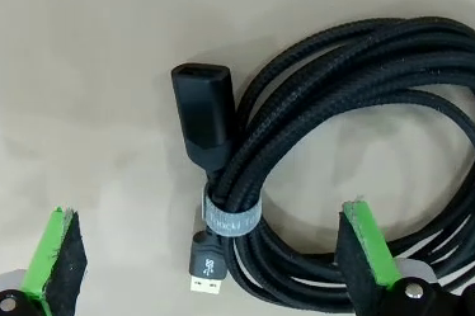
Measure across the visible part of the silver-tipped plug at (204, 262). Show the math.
True span ≈ 1.3 cm
Edges: (189, 262), (225, 262)
Apparent span = 225 − 189 = 36 px
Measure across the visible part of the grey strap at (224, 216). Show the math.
True span ≈ 1.8 cm
Edges: (204, 215), (260, 219)
Apparent span = √((260 − 204)² + (219 − 215)²) = 56 px
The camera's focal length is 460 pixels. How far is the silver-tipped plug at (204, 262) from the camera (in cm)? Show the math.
Distance from the camera = focal length × true span ÷ apparent span = 460 × 1.3 ÷ 36 = 16.6 cm
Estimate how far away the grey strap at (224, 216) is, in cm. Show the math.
Distance from the camera = focal length × true span ÷ apparent span = 460 × 1.8 ÷ 56 = 14.8 cm
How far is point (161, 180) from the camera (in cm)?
15.8
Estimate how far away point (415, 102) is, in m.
0.14
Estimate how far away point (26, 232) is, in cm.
16.5
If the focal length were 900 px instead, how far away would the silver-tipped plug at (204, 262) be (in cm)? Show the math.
Distance from the camera = focal length × true span ÷ apparent span = 900 × 1.3 ÷ 36 = 32.5 cm
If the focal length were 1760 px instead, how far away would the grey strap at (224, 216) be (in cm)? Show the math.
Distance from the camera = focal length × true span ÷ apparent span = 1760 × 1.8 ÷ 56 = 56.6 cm
